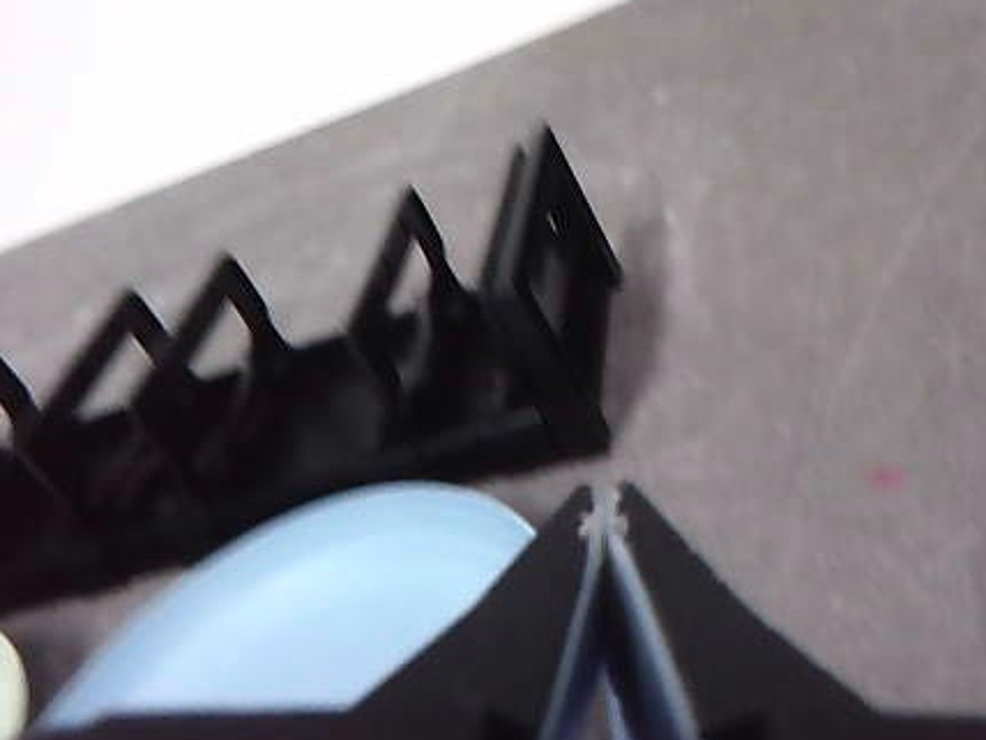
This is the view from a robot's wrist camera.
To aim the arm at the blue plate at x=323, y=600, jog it 9.9 cm to the left and 15.7 cm down.
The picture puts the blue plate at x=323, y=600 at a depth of 36.9 cm.
